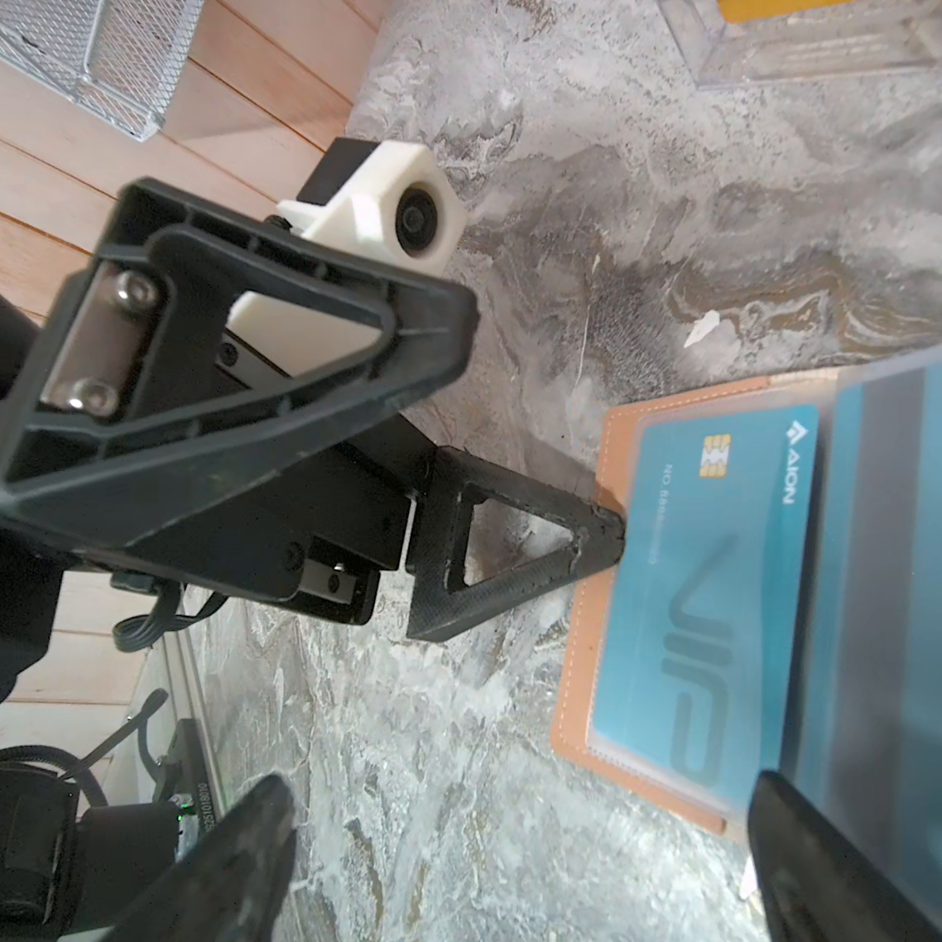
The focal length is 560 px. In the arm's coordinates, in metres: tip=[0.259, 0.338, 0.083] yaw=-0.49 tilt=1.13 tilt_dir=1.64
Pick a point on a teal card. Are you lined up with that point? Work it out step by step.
Teal card: pixel (696, 664)
Going straight down, the gripper lands at: (689, 785)
Offset right in the image ≈ 0.006 m
Offset up in the image ≈ 0.025 m
Image right, in the arm's axes = (cos(yaw), sin(yaw)) = (cos(-0.49), sin(-0.49)) = (0.882, -0.471)
Image up, in the arm's axes = (-sin(yaw), cos(yaw)) = (0.471, 0.882)
Move = offset right × image right + offset up × image up = 0.006 × (0.882, -0.471) + 0.025 × (0.471, 0.882) = (0.017, 0.019) m
Goal = tip + move = (0.259, 0.338) + (0.017, 0.019) = (0.276, 0.357) m
Length of the move = √(0.017² + 0.019²) = 0.025 m
Lined up (within 0.02 m)? 0.025 ≥ 0.02, so no
